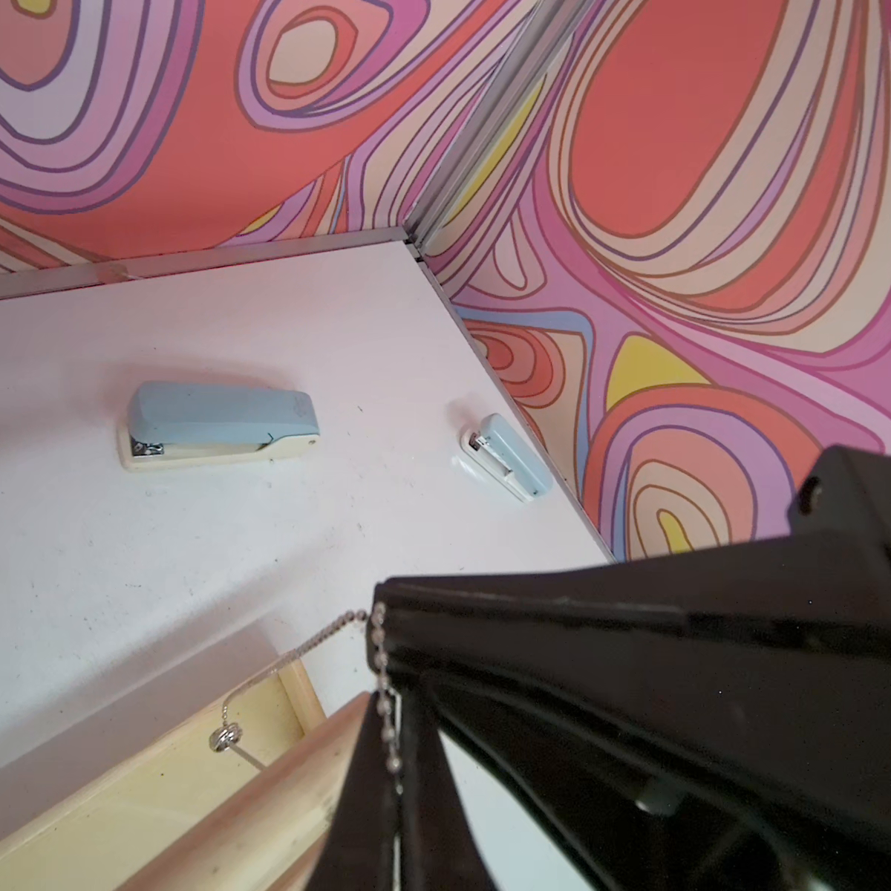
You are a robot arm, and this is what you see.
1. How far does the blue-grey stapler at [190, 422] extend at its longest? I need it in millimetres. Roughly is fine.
142
